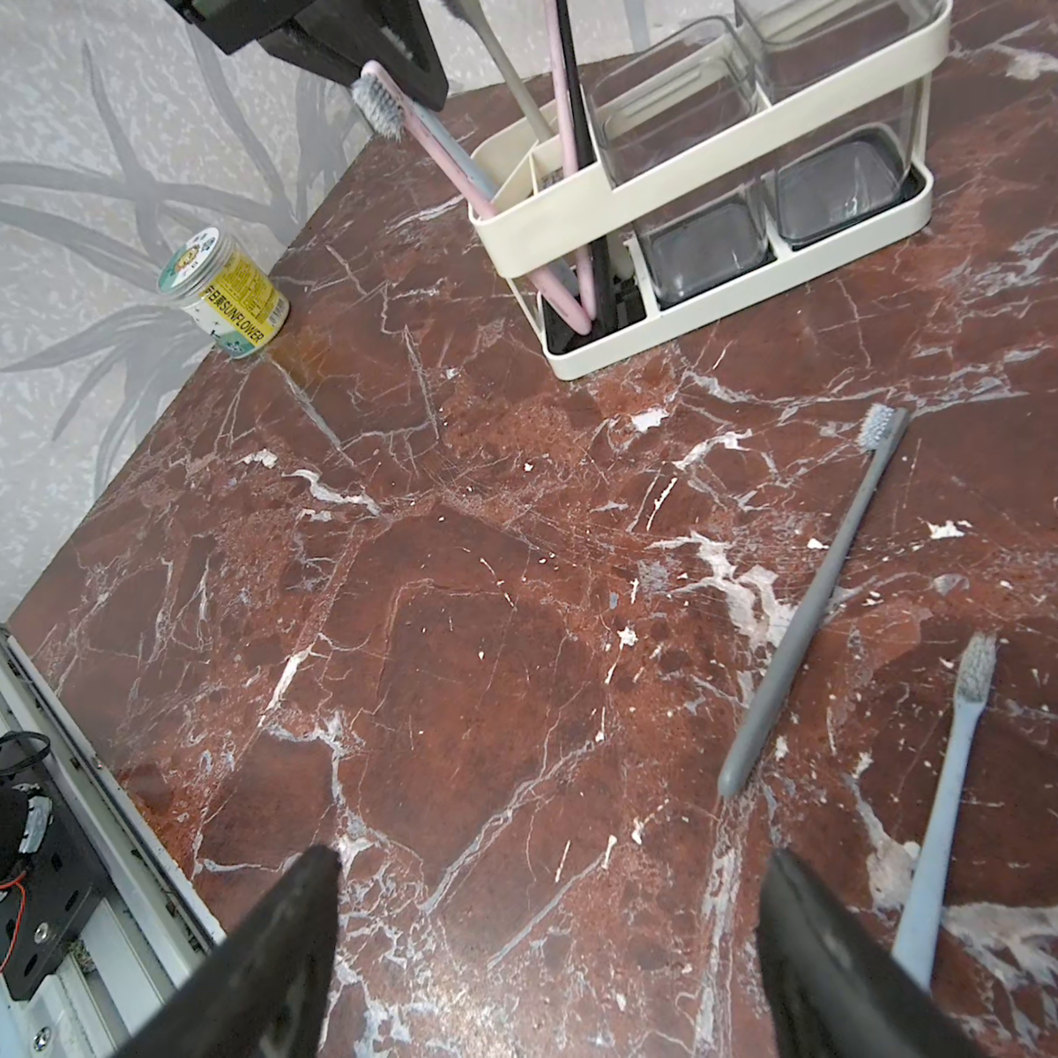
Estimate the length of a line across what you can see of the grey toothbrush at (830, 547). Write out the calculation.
Real size ~ 18.4 cm
Edges: (723, 797), (891, 408)
Size in pixels = sqrt((891 - 723)**2 + (797 - 408)**2) = 424 px
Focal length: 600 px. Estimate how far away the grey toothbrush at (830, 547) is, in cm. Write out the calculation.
Distance = focal length * real size / size in pixels = 600 * 18.4 / 424 = 26.0 cm
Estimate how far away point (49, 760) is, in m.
0.442
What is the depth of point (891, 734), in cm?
22.7
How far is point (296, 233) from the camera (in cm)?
76.4
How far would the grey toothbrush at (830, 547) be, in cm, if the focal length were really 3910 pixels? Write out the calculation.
Distance = focal length * real size / size in pixels = 3910 * 18.4 / 424 = 169.7 cm
